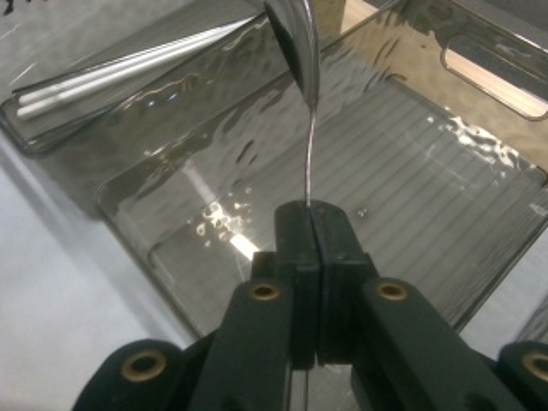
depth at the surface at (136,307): 224 millimeters.
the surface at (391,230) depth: 249 millimeters.
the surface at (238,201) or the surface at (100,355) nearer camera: The surface at (100,355).
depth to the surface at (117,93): 307 millimeters.
